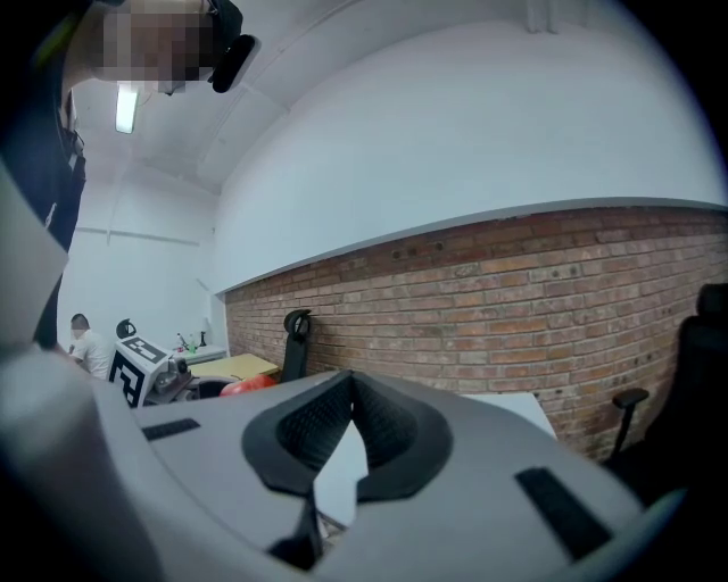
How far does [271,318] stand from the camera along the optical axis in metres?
1.247

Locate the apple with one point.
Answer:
(243,383)

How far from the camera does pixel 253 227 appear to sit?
1185 mm

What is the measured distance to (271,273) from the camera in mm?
1069

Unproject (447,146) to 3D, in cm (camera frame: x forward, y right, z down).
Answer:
(49.8, 32.1, -54.1)

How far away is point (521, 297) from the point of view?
0.491m

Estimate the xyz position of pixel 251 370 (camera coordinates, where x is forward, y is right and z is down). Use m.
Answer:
(1.043, -0.788, 0.578)

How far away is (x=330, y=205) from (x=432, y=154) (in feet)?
1.633

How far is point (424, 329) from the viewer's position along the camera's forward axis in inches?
26.62

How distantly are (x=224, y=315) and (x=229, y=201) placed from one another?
1395mm

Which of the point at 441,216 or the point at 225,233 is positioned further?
the point at 225,233

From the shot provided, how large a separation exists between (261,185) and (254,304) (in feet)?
3.358

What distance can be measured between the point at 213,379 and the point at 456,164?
859mm

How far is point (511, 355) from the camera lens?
497 mm

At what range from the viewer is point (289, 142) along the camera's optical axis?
1.008m

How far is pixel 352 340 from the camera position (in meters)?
0.856

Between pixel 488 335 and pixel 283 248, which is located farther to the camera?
pixel 283 248

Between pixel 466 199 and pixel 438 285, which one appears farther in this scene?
pixel 438 285
